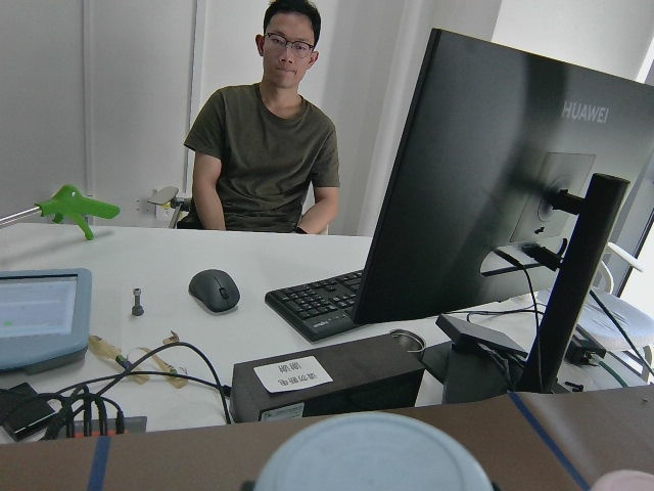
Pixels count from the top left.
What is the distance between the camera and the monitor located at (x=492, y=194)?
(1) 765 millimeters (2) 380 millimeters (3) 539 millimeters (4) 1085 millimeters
(3)
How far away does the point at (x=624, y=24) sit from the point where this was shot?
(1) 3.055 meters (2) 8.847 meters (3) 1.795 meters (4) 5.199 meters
(3)
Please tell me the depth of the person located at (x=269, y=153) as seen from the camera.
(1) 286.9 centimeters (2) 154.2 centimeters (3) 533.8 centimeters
(2)
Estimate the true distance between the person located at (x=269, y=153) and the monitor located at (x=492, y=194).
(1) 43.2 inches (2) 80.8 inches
(1)
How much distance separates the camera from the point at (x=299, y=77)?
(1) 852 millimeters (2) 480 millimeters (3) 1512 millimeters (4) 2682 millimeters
(3)
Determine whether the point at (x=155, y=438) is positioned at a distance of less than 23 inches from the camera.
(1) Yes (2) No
(1)
